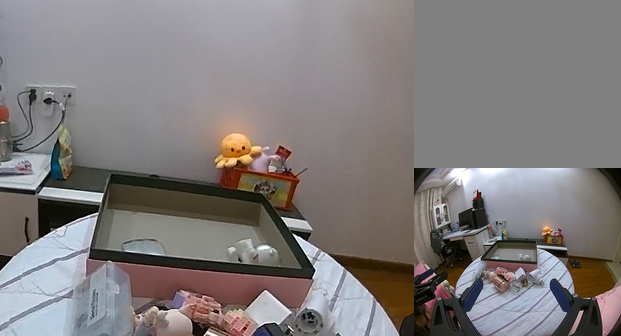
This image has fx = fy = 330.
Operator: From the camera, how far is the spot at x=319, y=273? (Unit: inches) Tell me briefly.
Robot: Approximately 19.4 in.
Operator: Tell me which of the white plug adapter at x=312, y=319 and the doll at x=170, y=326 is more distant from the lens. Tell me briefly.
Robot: The white plug adapter, by depth.
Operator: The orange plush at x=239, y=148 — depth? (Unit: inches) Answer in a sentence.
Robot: It's about 57.6 in away.
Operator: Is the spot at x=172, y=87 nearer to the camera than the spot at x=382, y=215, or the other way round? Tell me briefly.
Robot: Closer: the spot at x=172, y=87
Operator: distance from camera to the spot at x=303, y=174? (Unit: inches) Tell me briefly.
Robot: Roughly 69.1 in from the viewpoint.
